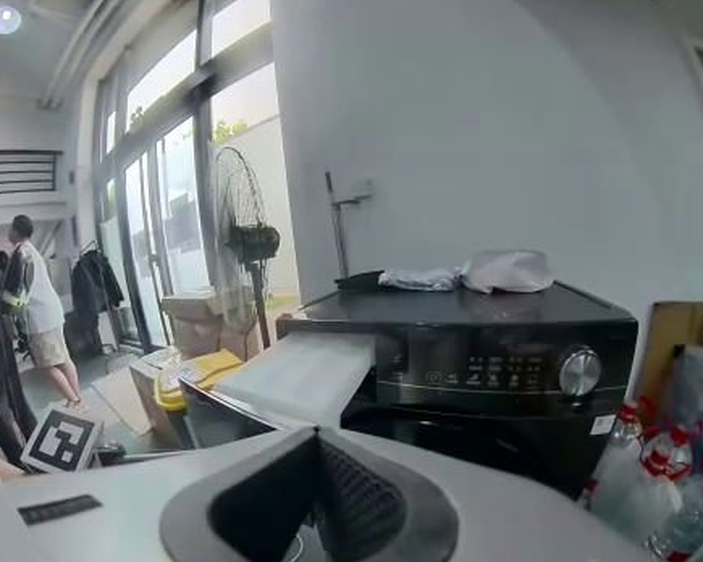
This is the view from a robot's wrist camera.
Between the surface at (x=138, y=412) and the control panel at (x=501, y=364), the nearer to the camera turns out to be the control panel at (x=501, y=364).
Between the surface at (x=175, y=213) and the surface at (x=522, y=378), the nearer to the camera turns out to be the surface at (x=522, y=378).
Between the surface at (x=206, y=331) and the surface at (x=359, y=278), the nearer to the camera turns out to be the surface at (x=359, y=278).
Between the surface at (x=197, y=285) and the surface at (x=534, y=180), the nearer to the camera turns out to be the surface at (x=534, y=180).
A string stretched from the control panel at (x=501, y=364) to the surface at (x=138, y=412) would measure 2157 millimeters.
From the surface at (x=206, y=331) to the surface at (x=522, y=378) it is 1469 millimeters.
